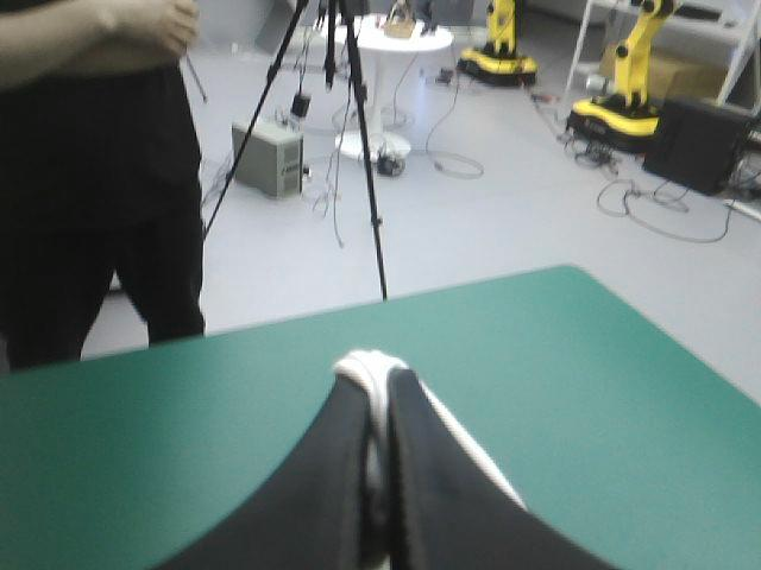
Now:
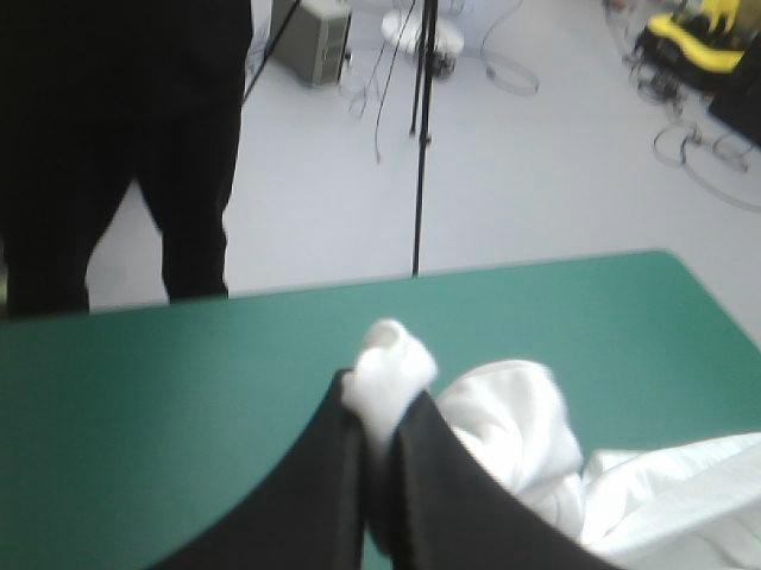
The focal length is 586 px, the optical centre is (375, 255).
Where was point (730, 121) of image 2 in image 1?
[663, 176]
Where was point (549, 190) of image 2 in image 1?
[504, 257]
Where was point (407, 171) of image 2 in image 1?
[370, 257]
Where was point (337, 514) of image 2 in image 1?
on the gripper
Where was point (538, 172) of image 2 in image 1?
[491, 243]
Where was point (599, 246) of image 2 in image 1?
hidden
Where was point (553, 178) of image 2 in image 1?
[506, 246]
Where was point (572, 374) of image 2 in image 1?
[492, 378]
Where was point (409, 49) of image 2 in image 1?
[361, 154]
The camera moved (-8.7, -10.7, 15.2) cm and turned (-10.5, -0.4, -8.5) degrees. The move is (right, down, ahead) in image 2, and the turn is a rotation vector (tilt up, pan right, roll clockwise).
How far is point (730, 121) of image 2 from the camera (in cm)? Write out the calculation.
In image 1: (663, 176)
Lens distortion: small
Without the rotation = (663, 176) rotated by (10.5, 0.4, 8.5) degrees = (696, 109)
Shift in x = 696 − 730 = -34 px
Pixels from centre = 696 − 375 = 321 px
Depth = (focal length × move right − pixels from centre × move ahead) / shift = (586 × (-8.7) − 321 × 15.2) / (-34) = (-5098.2 − 4879.2) / (-34) = -9977.4 / (-34) = 293.5 cm
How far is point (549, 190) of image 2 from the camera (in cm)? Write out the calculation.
In image 1: (504, 257)
Lens distortion: small
Without the rotation = (504, 257) rotated by (10.5, 0.4, 8.5) degrees = (516, 169)
Shift in x = 516 − 549 = -33 px
Pixels from centre = 516 − 375 = 141 px
Depth = (focal length × move right − pixels from centre × move ahead) / shift = (586 × (-8.7) − 141 × 15.2) / (-33) = (-5098.2 − 2143.2) / (-33) = -7241.4 / (-33) = 219.4 cm
